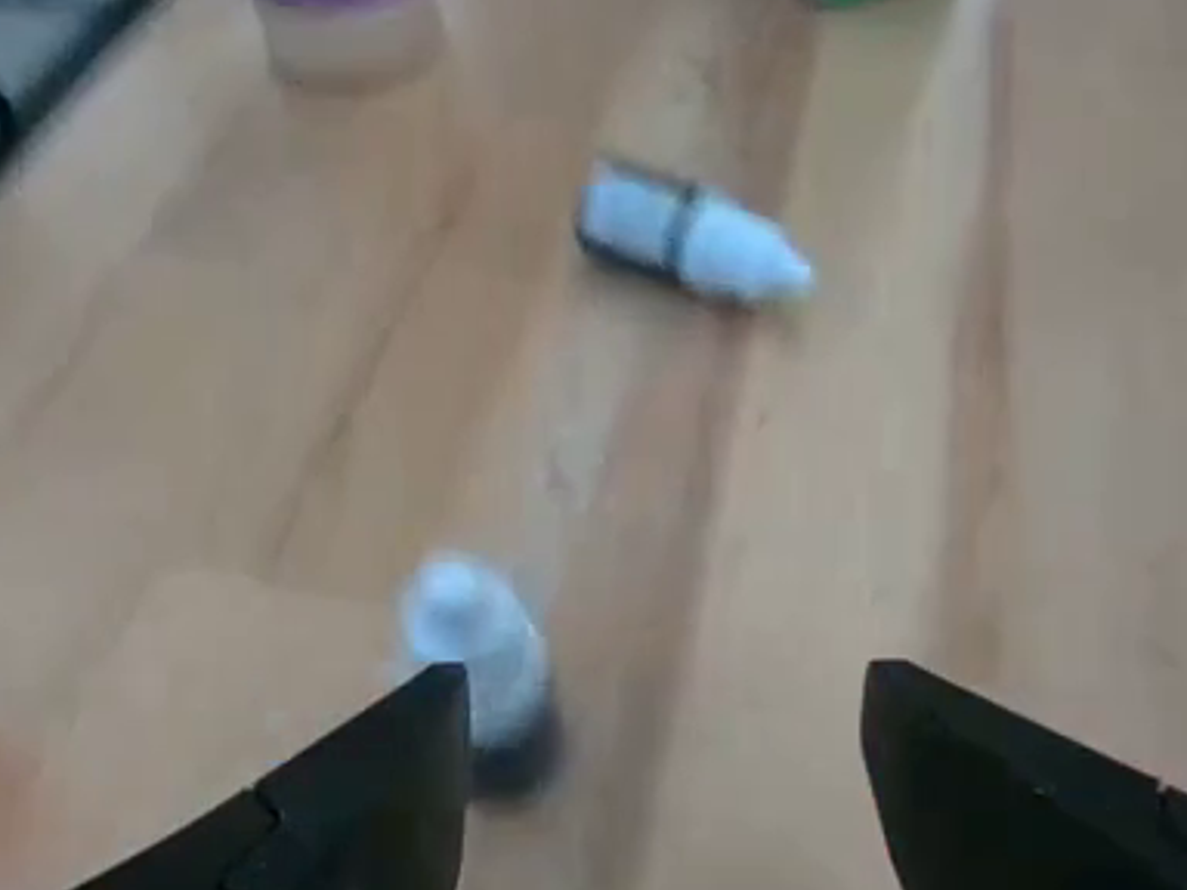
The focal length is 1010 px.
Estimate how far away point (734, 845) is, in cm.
14.3
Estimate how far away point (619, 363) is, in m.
0.20
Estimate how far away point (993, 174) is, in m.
0.22
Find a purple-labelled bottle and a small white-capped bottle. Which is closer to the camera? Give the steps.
Purple-labelled bottle: pixel (347, 16), depth: about 24.1 cm
Small white-capped bottle: pixel (462, 613), depth: about 11.9 cm
Compare the depths: 11.9 < 24.1
Closer to the camera: small white-capped bottle
